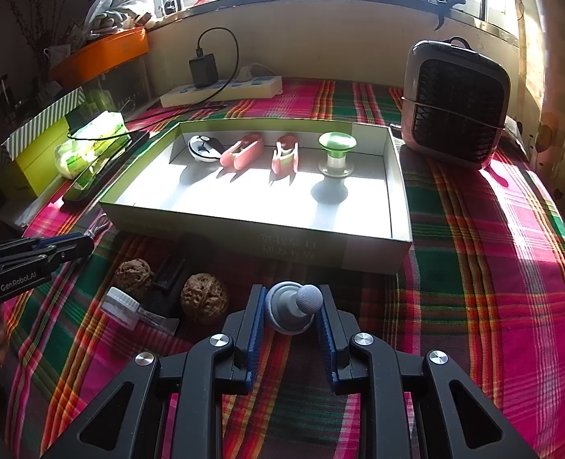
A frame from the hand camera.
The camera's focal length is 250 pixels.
Compare the white cap seen at (128, 308) with the green-topped spool seen at (336, 153): which one is closer to the camera?
Answer: white cap
Less than 6.6 cm between the lens and the surface at (468, 312)?
Answer: No
Depth reading at the surface at (392, 385) in cm? Number only.
Answer: 5.4
I'm checking: the surface at (311, 403) further than 4.6 cm from the camera?
Answer: Yes
Tell me if the surface at (413, 275) is nearer to the camera than 8.6 cm.
Answer: No
What's the depth of the surface at (119, 252) in this frame in cm? Number only.
Answer: 18.5
distance the surface at (119, 252) and the surface at (392, 385)
(Unit: cm) Number only.
Answer: 21.9
